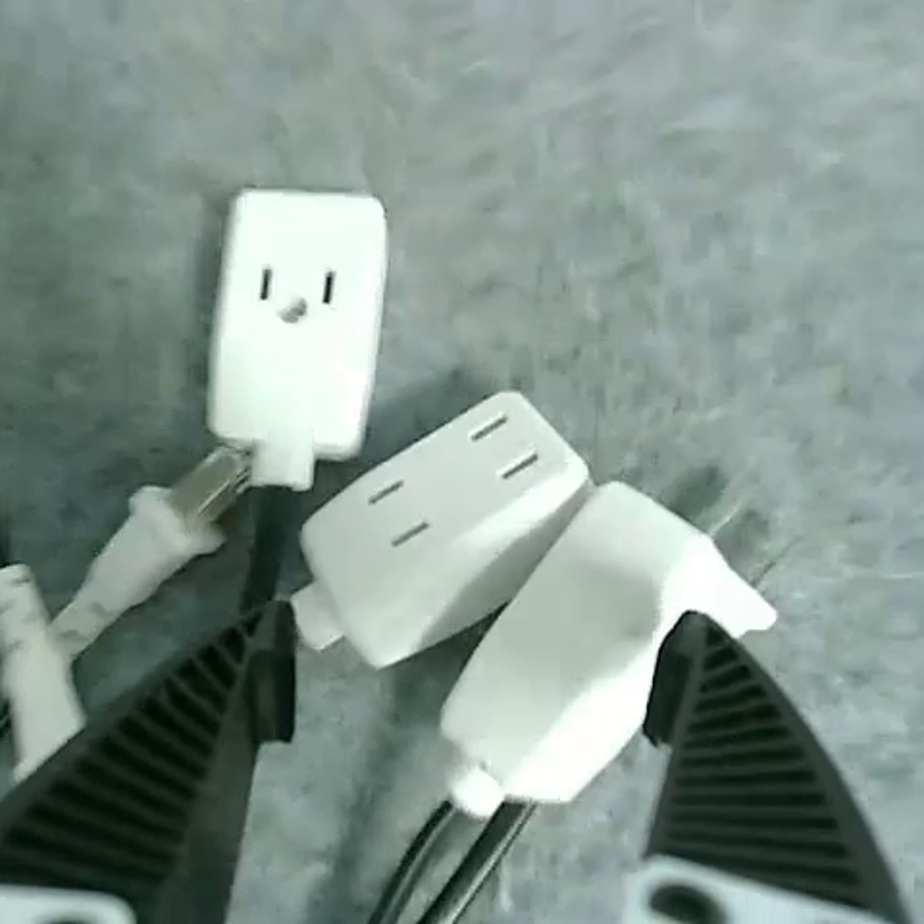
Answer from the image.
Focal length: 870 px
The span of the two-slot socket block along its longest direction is 0.05 m.
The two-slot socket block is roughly 0.03 m across.
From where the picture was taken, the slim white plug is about 0.16 m away.
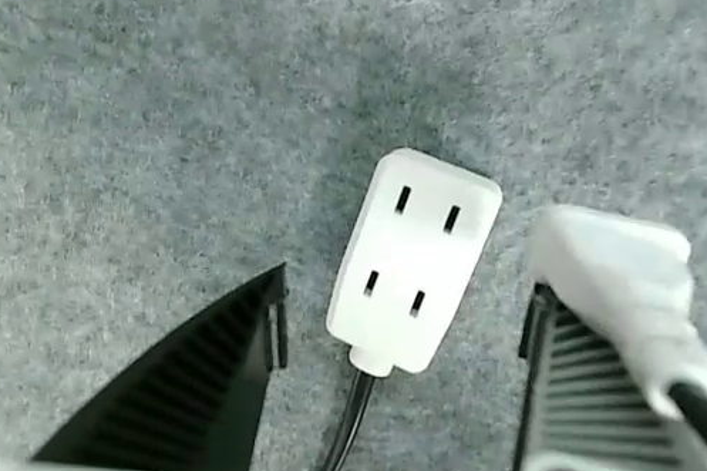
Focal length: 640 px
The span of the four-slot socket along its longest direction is 0.06 m.
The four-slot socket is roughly 0.03 m across.
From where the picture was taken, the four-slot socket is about 0.17 m away.
